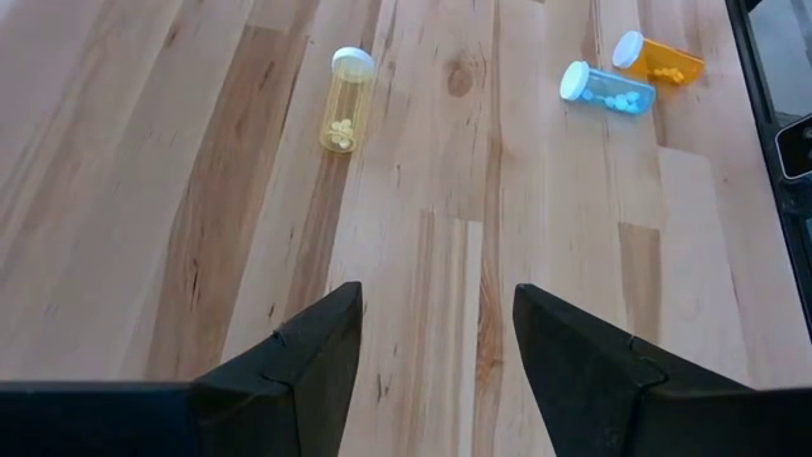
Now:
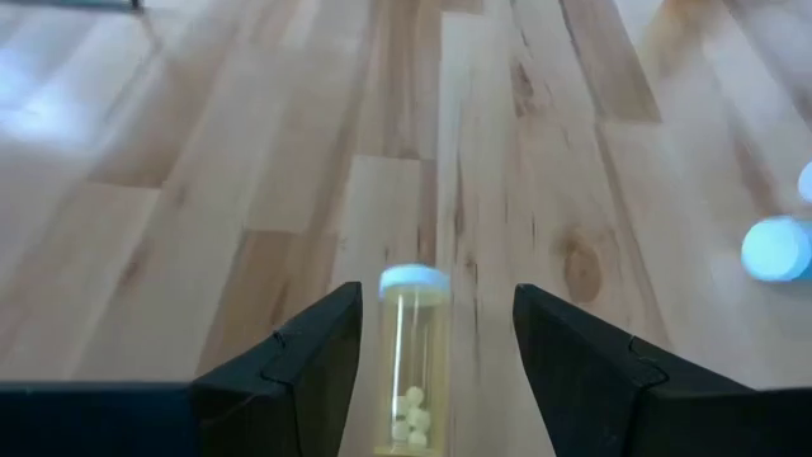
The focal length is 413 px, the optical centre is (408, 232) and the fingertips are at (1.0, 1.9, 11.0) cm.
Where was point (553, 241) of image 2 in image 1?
[446, 62]
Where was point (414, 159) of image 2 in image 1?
out of view
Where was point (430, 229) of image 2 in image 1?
[369, 41]
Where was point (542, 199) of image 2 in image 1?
[445, 37]
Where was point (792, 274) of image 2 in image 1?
[575, 96]
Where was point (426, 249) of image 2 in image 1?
[366, 49]
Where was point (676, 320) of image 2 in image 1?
[508, 113]
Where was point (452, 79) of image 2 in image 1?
out of view
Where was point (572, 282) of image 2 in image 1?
[452, 85]
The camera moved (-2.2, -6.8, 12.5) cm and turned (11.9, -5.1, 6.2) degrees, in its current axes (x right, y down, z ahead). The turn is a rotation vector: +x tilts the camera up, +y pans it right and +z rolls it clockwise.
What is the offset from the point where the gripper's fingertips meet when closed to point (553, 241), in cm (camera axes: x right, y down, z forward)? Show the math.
In image 1: (446, 62)
Lens distortion: small
Corrected for the turn = (446, 62) rotated by (-11.9, 5.1, -6.2) degrees = (467, 150)
Disparity in y = 150 − 241 = -91 px
Pixels from centre = 150 − 232 = -82 px
Depth = (focal length × move down − pixels from centre × move ahead) / disparity = (413 × (-6.8) − (-82) × 12.5) / (-91) = (-2808.4 − (-1025)) / (-91) = -1783.4 / (-91) = 19.6 cm
Right of the camera = (x − centre x) × depth / focal length = (553 − 408) × 19.6 / 413 = 6.9 cm
Down from the camera = (y − centre y) × depth / focal length = (241 − 232) × 19.6 / 413 = 0.4 cm
From the fingertips = (right, down, depth) − fingertips = (6.9, 0.4, 19.6) − (1.0, 1.9, 11.0) = (5.9, -1.5, 8.6) cm
Between the fingers? no
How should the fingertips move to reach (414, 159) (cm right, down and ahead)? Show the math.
In image 1: out of view, so can't triangulate
Depth by eye ≈ 21.2 cm
Right of the camera = (x − centre x) × depth / focal length = (414 − 408) × 21.2 / 413 = 0.3 cm
Down from the camera = (y − centre y) × depth / focal length = (159 − 232) × 21.2 / 413 = -3.7 cm
From the fingertips = (right, down, depth) − fingertips = (0.3, -3.7, 21.2) − (1.0, 1.9, 11.0) = (-0.7, -5.6, 10.2) cm
Between the fingers? no
